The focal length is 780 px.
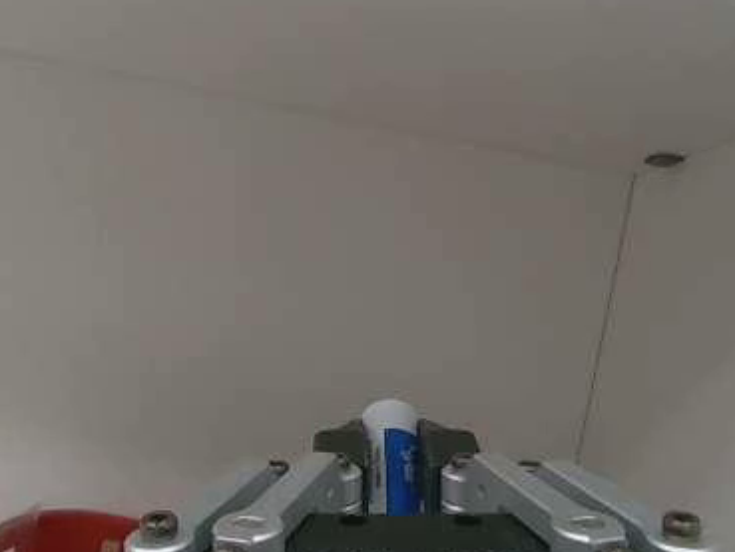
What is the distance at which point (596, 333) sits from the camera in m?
0.378

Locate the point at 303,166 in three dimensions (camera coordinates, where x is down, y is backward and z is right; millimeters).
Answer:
(-54, -381, -31)

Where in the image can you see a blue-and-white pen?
(397, 425)

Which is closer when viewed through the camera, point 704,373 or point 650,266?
point 704,373

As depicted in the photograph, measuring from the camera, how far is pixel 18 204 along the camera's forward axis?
0.380 metres

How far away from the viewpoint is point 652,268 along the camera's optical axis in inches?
12.87

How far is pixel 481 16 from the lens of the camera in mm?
203

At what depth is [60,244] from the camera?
14.98 inches

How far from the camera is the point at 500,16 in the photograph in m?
0.200

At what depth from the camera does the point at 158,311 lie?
0.381m

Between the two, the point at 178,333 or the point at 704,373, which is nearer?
the point at 704,373

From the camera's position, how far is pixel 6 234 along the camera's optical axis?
0.380 meters

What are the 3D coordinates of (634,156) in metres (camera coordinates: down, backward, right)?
(-0.050, -0.328, 0.112)

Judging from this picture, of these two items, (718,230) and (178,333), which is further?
(178,333)

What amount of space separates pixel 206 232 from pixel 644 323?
20.6 centimetres

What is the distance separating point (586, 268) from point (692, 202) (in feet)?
0.283

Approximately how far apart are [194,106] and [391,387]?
167mm

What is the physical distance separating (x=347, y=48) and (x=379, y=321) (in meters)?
0.159
